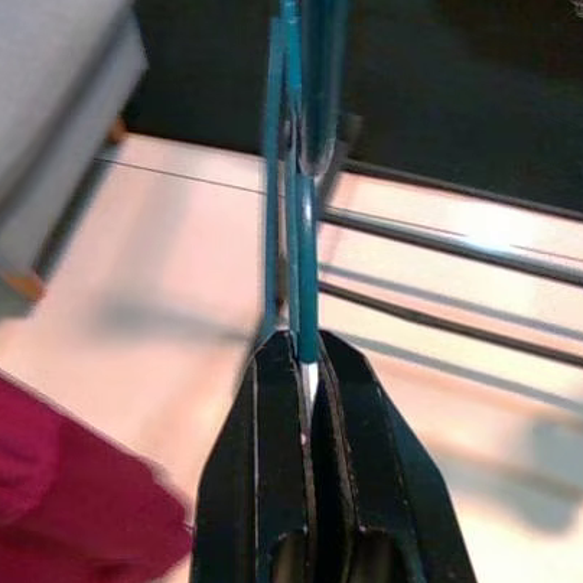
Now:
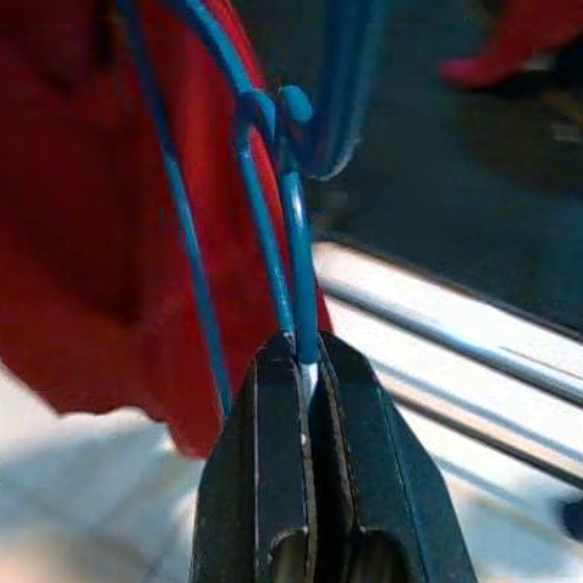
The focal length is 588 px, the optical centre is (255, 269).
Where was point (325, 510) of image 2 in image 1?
on the gripper
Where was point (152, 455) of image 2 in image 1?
hidden
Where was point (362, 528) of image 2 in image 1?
on the gripper
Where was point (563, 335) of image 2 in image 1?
out of view
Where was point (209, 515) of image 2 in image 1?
on the gripper
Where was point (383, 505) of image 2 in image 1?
on the gripper
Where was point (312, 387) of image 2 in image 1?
on the gripper
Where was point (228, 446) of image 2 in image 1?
on the gripper
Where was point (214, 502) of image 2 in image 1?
on the gripper
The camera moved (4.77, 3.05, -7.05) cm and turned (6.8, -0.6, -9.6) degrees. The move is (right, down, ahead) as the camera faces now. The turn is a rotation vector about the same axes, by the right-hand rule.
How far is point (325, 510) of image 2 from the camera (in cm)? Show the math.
Match in image 1: it moves with the camera, so can't triangulate
Depth ≈ 7.3 cm
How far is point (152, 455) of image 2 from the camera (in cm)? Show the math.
Match in image 1: hidden, so can't triangulate
Depth ≈ 82.8 cm
